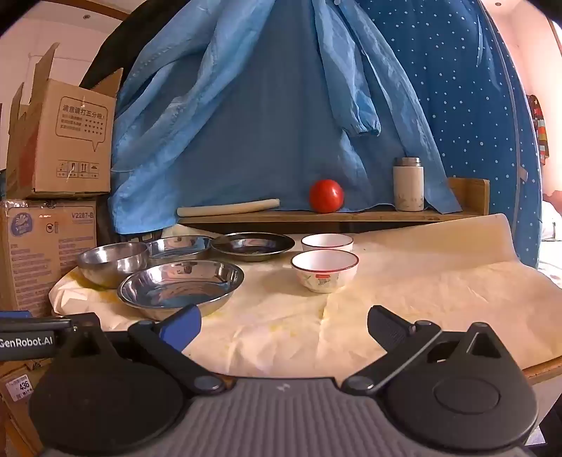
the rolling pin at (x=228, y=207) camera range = 0.563m
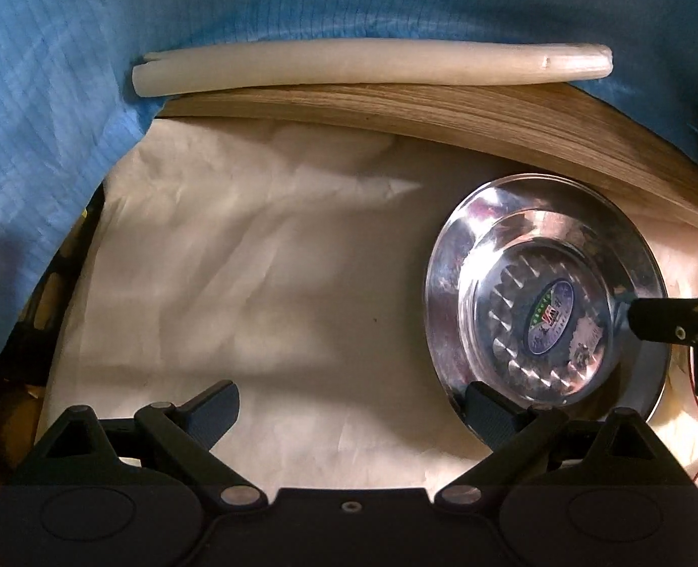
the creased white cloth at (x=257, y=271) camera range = 0.207m
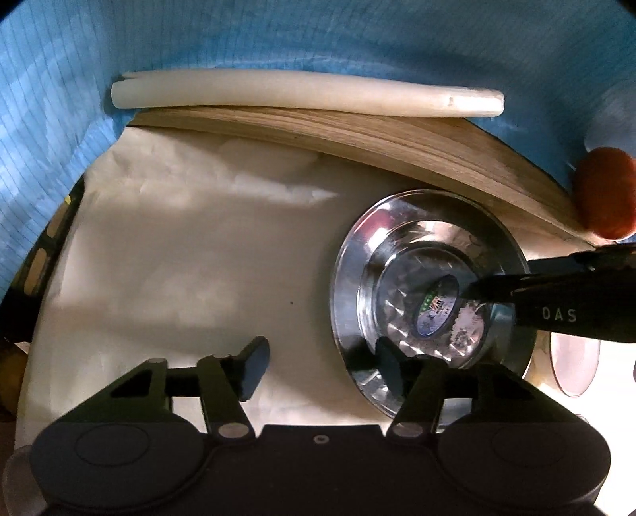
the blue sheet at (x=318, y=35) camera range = 0.141m
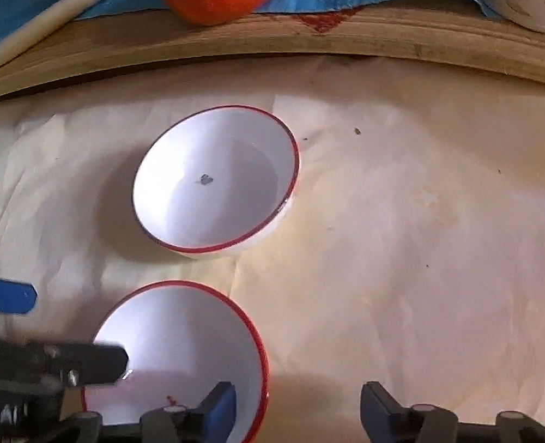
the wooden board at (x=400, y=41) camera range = 0.190m
